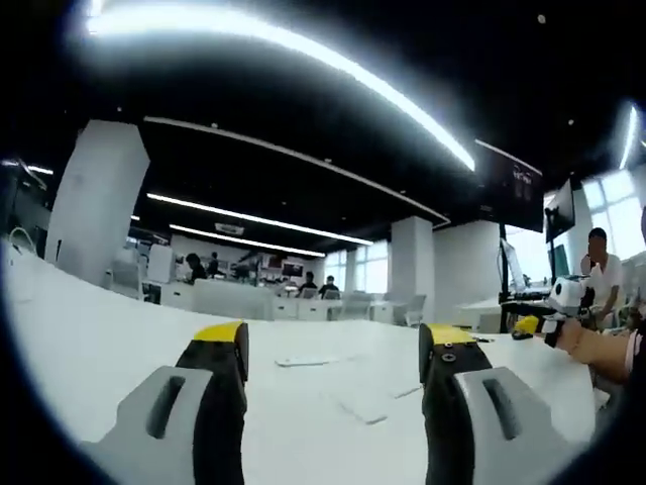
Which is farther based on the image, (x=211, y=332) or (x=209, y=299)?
(x=209, y=299)

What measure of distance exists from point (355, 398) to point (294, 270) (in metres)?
5.27

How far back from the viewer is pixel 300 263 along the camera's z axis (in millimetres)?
5575

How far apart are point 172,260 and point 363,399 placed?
2634 millimetres

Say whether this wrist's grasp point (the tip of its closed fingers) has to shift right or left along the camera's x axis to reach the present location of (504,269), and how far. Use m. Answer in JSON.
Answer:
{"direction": "right", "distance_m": 0.922}

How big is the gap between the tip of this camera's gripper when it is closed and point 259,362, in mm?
457

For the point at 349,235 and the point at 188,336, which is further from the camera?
the point at 349,235

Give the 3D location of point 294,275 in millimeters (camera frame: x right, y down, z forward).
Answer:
(-982, 937, 5426)

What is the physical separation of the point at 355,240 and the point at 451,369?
5681 millimetres

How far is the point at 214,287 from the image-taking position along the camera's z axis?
1.04 meters

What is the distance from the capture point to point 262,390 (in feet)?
1.05

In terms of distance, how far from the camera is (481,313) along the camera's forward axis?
1.83m

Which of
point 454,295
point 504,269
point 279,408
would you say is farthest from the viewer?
point 454,295

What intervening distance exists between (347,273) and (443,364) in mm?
5803

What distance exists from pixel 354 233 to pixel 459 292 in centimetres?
307.1

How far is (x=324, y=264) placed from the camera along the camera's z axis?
5727 mm

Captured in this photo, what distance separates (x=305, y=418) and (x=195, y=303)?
1.01 metres

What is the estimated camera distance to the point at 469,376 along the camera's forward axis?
2.15 inches

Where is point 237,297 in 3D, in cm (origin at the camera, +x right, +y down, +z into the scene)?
(-53.3, 33.0, 109.4)

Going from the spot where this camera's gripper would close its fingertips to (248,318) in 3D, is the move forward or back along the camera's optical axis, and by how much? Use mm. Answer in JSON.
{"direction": "forward", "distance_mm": 963}

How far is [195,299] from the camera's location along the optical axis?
969 mm

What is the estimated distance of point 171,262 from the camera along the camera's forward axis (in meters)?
2.00

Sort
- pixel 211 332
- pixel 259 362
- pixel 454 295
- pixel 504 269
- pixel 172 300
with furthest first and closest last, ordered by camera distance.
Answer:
pixel 454 295
pixel 172 300
pixel 504 269
pixel 259 362
pixel 211 332

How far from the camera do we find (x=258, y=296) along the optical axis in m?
1.15

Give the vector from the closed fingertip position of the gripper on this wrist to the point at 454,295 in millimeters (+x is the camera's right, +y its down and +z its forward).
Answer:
(2842, 1262, 4151)

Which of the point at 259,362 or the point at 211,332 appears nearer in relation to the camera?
the point at 211,332

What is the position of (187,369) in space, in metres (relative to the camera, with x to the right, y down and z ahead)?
(-0.056, 0.050, 0.057)
